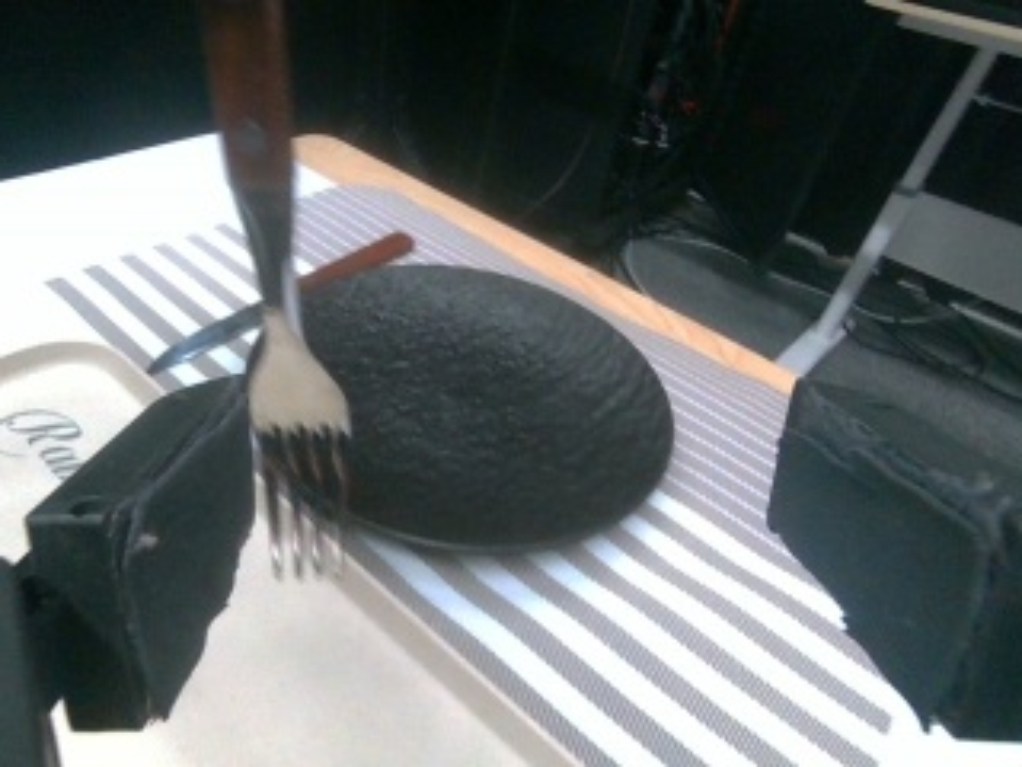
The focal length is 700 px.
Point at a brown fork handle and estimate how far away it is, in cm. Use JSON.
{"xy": [244, 55], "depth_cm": 12.7}
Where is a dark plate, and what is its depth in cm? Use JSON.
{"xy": [506, 394], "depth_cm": 36.2}
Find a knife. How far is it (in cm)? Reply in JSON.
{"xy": [394, 247], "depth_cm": 46.4}
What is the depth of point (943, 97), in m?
1.511
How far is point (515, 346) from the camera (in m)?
0.390
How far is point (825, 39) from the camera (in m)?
1.434
